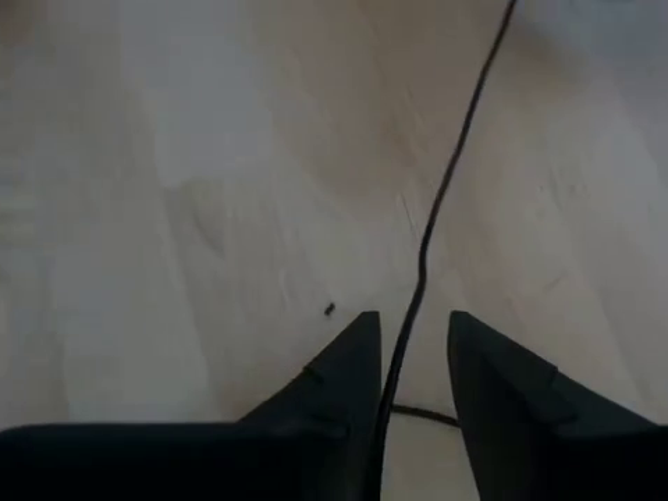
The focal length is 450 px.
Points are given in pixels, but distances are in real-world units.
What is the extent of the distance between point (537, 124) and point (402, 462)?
128 millimetres

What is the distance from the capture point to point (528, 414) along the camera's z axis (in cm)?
6.2

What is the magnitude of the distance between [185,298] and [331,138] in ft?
0.244

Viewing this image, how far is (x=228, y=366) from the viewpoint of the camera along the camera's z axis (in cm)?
14.5

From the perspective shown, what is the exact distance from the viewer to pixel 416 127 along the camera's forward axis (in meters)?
0.165

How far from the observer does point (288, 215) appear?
0.517 feet

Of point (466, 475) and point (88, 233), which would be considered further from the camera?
point (88, 233)

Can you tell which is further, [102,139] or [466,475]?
[102,139]

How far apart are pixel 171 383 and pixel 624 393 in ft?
0.474

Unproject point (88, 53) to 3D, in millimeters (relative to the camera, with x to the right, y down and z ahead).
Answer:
(-89, -72, 173)

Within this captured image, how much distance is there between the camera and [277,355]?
145 mm

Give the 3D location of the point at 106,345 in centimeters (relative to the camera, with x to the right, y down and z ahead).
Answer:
(-7.1, 3.0, 14.7)

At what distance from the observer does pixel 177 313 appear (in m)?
0.150

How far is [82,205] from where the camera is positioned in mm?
159

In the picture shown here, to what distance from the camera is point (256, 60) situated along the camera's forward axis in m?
0.171
